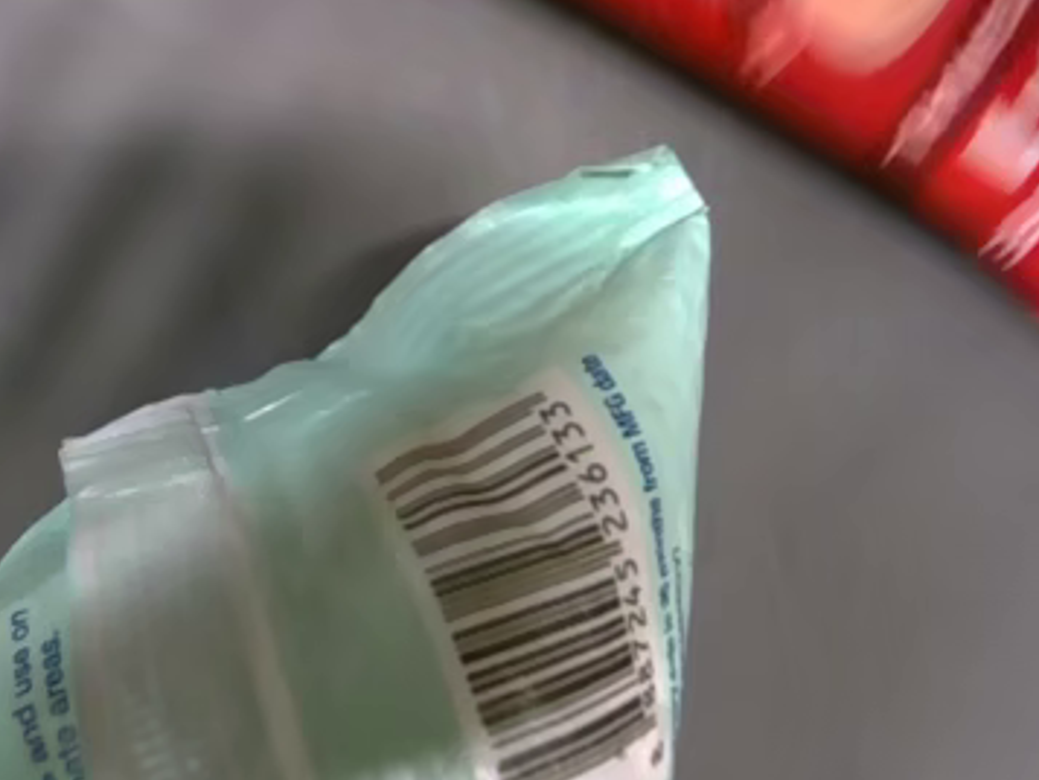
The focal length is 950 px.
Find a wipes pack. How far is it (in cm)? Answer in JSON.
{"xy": [283, 711], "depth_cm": 6.1}
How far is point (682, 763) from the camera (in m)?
0.122
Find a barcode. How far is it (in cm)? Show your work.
Position in the image: (502, 499)
Edges: (475, 423), (611, 757)
Size in pixels = sqrt((611 - 475)^2 + (757 - 423)^2) = 361 px
Real size: about 2.4 cm
Depth = focal length * real size / size in pixels = 950 * 2.4 / 361 = 6.3 cm
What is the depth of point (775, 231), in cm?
10.6
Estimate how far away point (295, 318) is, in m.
0.105
